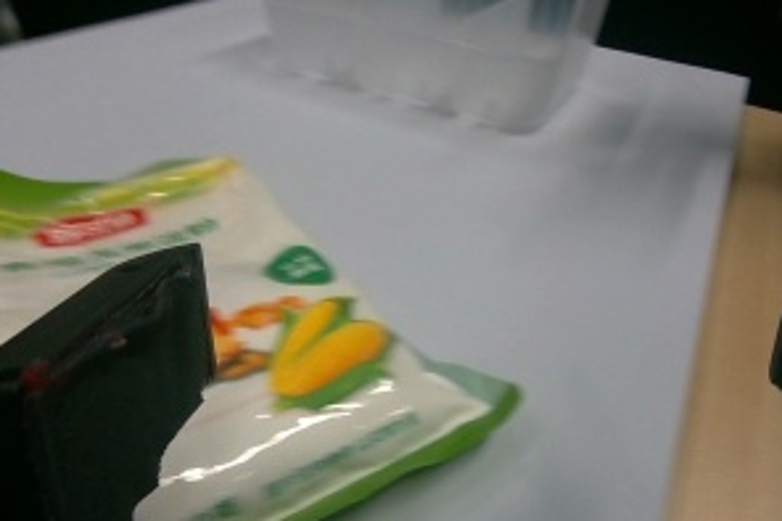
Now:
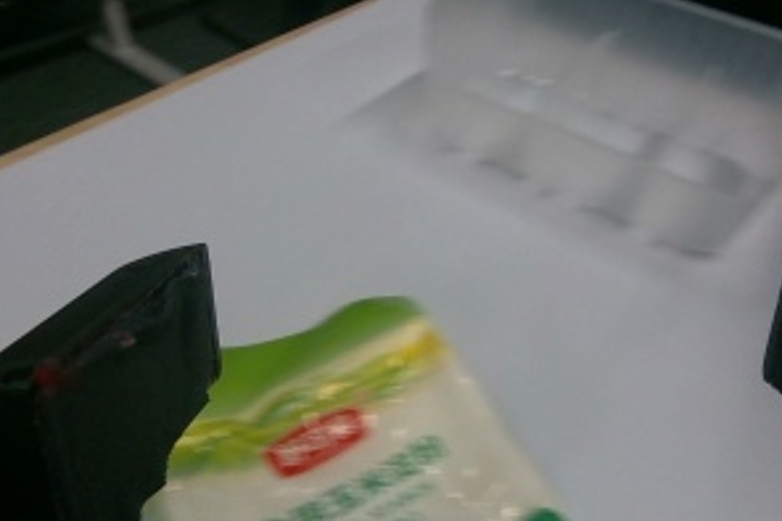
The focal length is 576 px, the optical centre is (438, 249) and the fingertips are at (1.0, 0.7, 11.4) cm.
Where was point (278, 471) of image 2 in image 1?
[43, 243]
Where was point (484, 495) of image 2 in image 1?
[247, 248]
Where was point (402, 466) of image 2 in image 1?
[173, 237]
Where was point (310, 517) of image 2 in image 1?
[63, 262]
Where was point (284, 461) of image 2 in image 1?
[52, 237]
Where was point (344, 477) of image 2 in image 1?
[112, 244]
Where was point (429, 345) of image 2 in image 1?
[224, 168]
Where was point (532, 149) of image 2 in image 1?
[363, 56]
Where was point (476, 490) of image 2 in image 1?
[240, 246]
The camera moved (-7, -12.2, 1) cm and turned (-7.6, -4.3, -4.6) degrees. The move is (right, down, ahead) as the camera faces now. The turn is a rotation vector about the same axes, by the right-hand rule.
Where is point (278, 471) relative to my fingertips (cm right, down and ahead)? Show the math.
Same point in image 1: (43, 243)
Lens distortion: small
Without the rotation = (43, 243) rotated by (7.6, 4.3, 4.6) degrees = (103, 139)
Shift in y = 139 - 471 = -332 px
Pixels from centre = 139 - 249 = -110 px
Depth = (focal length × move down - pixels from centre × move ahead) / shift = (576 × (-12.2) - (-110) × 1) / (-332) = (-7027.2 - (-110)) / (-332) = -6917.2 / (-332) = 20.8 cm
Right of the camera = (x - centre x) × depth / focal length = (278 - 438) × 20.8 / 576 = -5.8 cm
Down from the camera = (y - centre y) × depth / focal length = (471 - 249) × 20.8 / 576 = 8.0 cm
Offset = (right, down, depth) - fingertips = (-5.8, 8.0, 20.8) - (1.0, 0.7, 11.4) = (-6.8, 7.3, 9.4) cm
Would the fingertips close on that exact spot? no
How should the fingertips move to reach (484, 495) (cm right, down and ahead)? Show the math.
Same point in image 1: (247, 248)
Lens distortion: small
Without the rotation = (247, 248) rotated by (7.6, 4.3, 4.6) degrees = (296, 159)
Shift in y = 159 - 495 = -336 px
Pixels from centre = 159 - 249 = -90 px
Depth = (focal length × move down - pixels from centre × move ahead) / shift = (576 × (-12.2) - (-90) × 1) / (-336) = (-7027.2 - (-90)) / (-336) = -6937.2 / (-336) = 20.6 cm
Right of the camera = (x - centre x) × depth / focal length = (484 - 438) × 20.6 / 576 = 1.6 cm
Down from the camera = (y - centre y) × depth / focal length = (495 - 249) × 20.6 / 576 = 8.8 cm
Offset = (right, down, depth) - fingertips = (1.6, 8.8, 20.6) - (1.0, 0.7, 11.4) = (0.6, 8.1, 9.2) cm
Would the fingertips close on that exact spot? no
